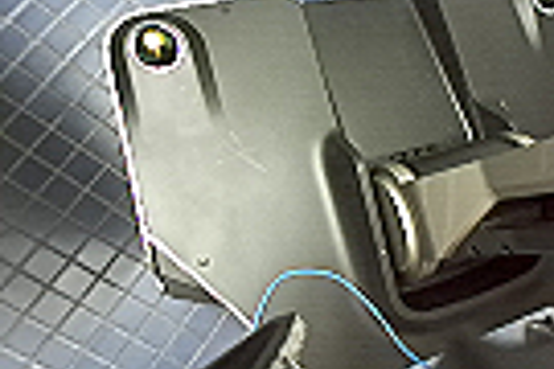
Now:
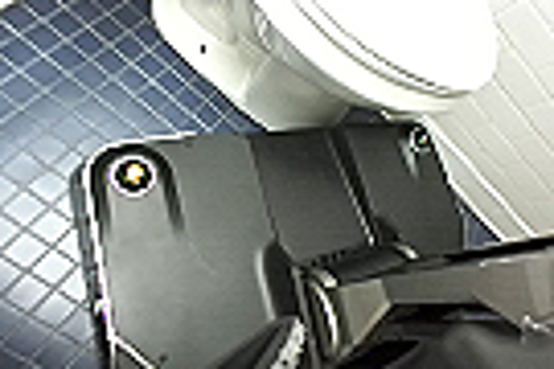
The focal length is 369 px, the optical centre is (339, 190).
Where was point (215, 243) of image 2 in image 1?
[261, 132]
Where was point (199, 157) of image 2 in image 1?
[238, 25]
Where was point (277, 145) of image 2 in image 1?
[341, 14]
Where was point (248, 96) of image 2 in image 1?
out of view
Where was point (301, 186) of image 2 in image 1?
[374, 65]
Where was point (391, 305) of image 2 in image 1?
[495, 200]
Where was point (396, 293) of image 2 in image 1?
[501, 178]
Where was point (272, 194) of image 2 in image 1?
[336, 76]
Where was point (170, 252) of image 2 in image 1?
[206, 141]
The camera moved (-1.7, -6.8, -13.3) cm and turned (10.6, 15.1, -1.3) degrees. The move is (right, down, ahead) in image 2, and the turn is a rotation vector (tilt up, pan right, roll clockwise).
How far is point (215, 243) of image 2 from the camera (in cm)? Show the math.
Same point in image 1: (261, 132)
Lens distortion: small
Without the rotation = (261, 132) rotated by (-10.6, -15.1, 1.3) degrees = (153, 196)
Parallax in x = 153 − 215 = -62 px
Pixels from centre = 153 − 339 = -186 px
Depth = (focal length × move right − pixels from centre × move ahead) ÷ parallax = (369 × (-1.7) − (-186) × (-13.3)) ÷ (-62) = (-627.3 − 2473.8) ÷ (-62) = -3101.1 ÷ (-62) = 50.0 cm
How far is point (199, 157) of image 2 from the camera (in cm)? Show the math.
Same point in image 1: (238, 25)
Lens distortion: small
Without the rotation = (238, 25) rotated by (-10.6, -15.1, 1.3) degrees = (137, 85)
Parallax in y = 85 − 157 = -72 px
Pixels from centre = 85 − 190 = -105 px
Depth = (focal length × move down − pixels from centre × move ahead) ÷ parallax = (369 × (-6.8) − (-105) × (-13.3)) ÷ (-72) = (-2509.2 − 1396.5) ÷ (-72) = -3905.7 ÷ (-72) = 54.2 cm
